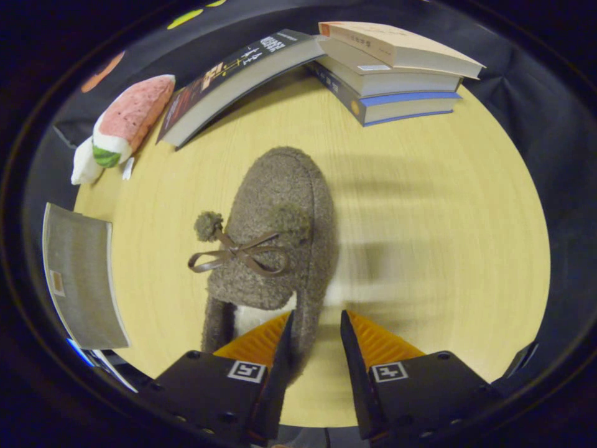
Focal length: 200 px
Q1. How far back from the lens is point (472, 185) in centimeters? Just the number.
A1. 15.3

Q2. Could you estimate how far point (374, 188) is from the camera in centimeters? Just the number.
A2. 17.3

Q3. Looking at this photo, what's the depth of point (405, 256) in centimeters? Just the number.
A3. 14.8

Q4. How far is point (458, 123) from where the picture was taken in centimeters? Just the number.
A4. 18.0

Q5. How far is point (405, 256) from point (458, 123) in centimeters? Just the number.
A5. 24.4

Q6. the depth at point (199, 187) in centimeters? Just the number.
A6. 21.7

Q7. Any idea how far point (374, 188) is from point (175, 277) in centimeters? Just the number.
A7. 24.1

